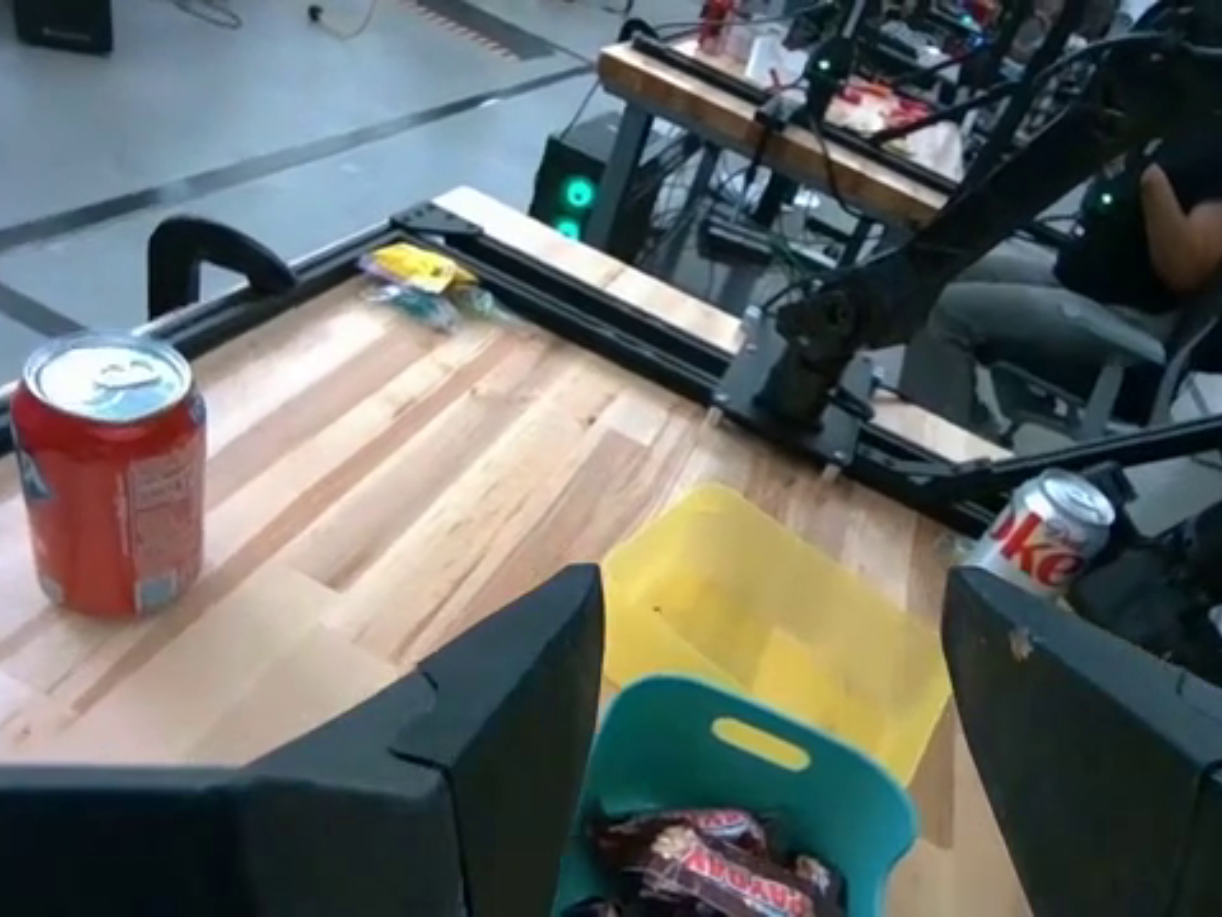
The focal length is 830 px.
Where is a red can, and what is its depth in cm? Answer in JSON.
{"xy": [113, 477], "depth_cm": 32.4}
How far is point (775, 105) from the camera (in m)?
1.610
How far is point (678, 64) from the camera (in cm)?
169.5
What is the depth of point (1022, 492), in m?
0.560
